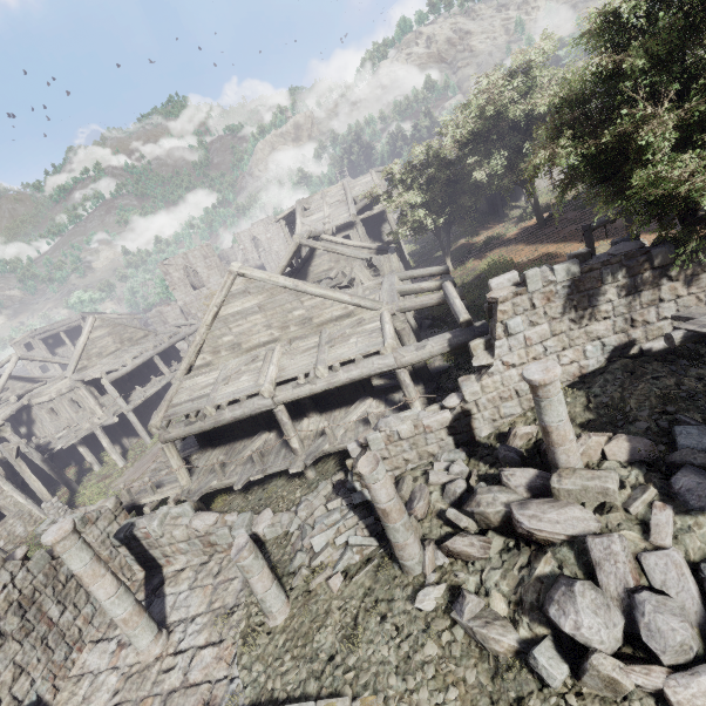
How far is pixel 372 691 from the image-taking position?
21.2ft

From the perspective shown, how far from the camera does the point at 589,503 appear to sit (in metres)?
6.33

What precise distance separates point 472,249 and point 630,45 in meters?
21.9

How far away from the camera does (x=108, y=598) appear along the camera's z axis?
8.63 meters

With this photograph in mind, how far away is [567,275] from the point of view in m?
8.16

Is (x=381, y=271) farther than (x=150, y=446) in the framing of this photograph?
No

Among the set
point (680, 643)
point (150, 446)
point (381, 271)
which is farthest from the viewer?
point (150, 446)

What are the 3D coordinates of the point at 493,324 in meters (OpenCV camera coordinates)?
(3.41, -0.71, 9.00)

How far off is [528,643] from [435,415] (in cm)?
477

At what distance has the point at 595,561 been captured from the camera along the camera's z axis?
554cm

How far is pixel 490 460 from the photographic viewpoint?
8966 mm

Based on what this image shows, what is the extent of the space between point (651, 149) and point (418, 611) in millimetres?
9274

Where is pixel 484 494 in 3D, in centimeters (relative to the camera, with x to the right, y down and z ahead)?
(264, 280, 743)

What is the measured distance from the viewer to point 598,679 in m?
4.83

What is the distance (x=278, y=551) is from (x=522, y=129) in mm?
22259

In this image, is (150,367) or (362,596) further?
(150,367)

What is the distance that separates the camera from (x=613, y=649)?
16.6 feet

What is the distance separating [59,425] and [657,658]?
1298 inches

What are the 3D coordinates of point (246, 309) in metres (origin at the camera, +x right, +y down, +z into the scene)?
(-3.83, -1.61, 13.71)

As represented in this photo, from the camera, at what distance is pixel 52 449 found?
81.5 ft

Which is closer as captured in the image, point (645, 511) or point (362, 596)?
point (645, 511)

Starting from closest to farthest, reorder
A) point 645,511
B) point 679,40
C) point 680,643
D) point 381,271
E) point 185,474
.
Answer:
point 680,643, point 645,511, point 679,40, point 185,474, point 381,271

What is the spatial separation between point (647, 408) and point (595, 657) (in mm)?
4741
